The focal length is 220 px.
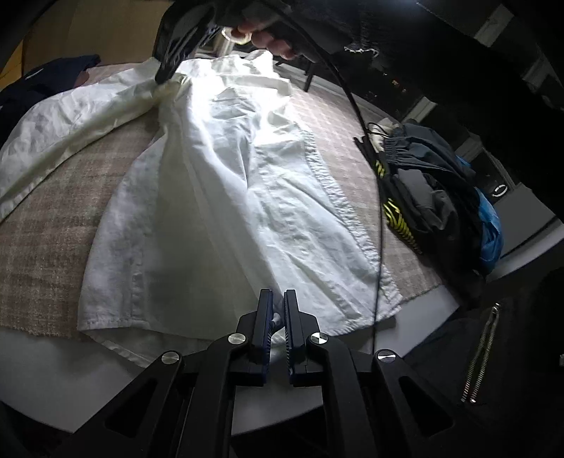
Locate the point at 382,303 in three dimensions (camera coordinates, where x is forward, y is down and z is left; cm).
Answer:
(21.6, 7.3, -11.4)

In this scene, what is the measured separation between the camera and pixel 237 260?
0.150 metres

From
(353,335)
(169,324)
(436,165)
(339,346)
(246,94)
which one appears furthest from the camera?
(436,165)

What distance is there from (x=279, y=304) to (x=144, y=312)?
98mm

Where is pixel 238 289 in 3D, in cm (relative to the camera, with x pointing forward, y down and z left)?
(15.1, 3.7, 3.0)

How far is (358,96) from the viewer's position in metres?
0.740

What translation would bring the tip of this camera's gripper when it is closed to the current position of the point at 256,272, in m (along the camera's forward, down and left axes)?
(0.013, -0.012, 0.015)

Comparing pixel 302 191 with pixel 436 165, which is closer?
pixel 302 191

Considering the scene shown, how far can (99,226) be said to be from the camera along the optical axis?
12.4 cm

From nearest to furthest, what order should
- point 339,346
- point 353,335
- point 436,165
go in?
point 339,346, point 353,335, point 436,165

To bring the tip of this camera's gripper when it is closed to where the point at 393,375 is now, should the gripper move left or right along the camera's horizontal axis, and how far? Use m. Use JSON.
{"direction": "right", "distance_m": 0.037}

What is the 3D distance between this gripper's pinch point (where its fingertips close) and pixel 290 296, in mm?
16

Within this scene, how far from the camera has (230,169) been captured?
0.595 feet

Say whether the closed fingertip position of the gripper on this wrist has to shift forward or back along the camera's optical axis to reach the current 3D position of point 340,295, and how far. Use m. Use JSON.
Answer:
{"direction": "forward", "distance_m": 0.062}

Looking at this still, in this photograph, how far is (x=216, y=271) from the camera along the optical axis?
16.0 cm

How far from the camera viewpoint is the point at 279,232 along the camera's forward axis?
207 mm

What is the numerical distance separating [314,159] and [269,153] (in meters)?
0.081

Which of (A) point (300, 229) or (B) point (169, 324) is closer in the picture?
(B) point (169, 324)

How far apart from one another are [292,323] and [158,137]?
23.8 centimetres

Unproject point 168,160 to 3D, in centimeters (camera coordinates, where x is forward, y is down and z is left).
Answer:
(17.7, -7.4, 10.6)

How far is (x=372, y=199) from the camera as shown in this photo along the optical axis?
335 mm

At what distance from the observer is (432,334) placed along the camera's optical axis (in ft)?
0.792

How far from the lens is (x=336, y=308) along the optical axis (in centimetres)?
18.5

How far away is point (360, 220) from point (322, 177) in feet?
0.262

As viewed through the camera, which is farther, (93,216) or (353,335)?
(353,335)

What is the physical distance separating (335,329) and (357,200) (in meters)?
0.207

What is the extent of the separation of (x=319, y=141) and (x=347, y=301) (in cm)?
28.6
